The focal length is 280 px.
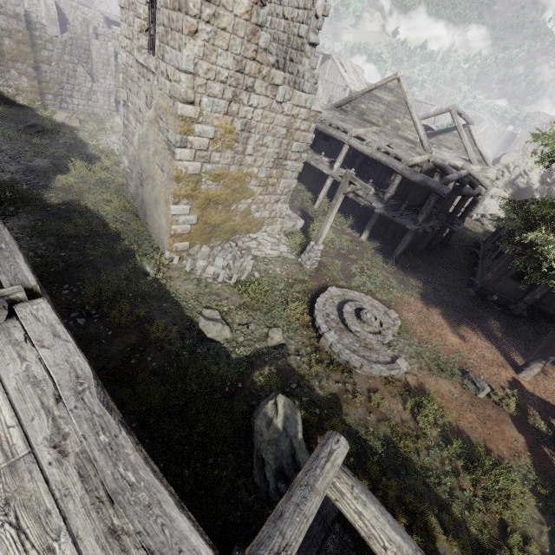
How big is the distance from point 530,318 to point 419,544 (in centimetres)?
1516

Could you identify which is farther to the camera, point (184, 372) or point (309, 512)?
point (184, 372)

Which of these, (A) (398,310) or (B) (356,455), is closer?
(B) (356,455)

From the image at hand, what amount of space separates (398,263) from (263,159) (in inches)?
403

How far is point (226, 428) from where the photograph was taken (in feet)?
20.4

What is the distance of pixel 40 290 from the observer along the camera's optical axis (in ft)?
15.1

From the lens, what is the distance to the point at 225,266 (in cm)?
1170

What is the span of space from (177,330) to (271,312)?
3.49m

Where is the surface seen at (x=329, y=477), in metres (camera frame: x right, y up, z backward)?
(0.70, -2.72, -3.78)

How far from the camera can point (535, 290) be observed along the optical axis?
582 inches

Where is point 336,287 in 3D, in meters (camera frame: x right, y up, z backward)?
(2.82, -0.47, -13.18)

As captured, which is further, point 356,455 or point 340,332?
point 340,332

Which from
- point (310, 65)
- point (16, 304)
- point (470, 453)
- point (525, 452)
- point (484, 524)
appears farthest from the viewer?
point (310, 65)

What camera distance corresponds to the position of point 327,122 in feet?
61.4

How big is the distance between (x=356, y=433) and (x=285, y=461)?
2523mm

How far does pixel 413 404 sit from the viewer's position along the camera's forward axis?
9062 mm

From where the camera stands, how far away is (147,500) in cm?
285

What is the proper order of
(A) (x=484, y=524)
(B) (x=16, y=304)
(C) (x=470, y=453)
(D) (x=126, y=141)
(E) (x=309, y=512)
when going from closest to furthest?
1. (E) (x=309, y=512)
2. (B) (x=16, y=304)
3. (A) (x=484, y=524)
4. (C) (x=470, y=453)
5. (D) (x=126, y=141)

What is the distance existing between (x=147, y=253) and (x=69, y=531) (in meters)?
10.2

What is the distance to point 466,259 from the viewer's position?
20.0 m

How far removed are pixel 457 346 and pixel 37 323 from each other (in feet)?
46.0

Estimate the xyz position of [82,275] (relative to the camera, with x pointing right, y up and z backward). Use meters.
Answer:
(-6.81, 0.08, -9.70)

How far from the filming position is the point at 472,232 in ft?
84.4
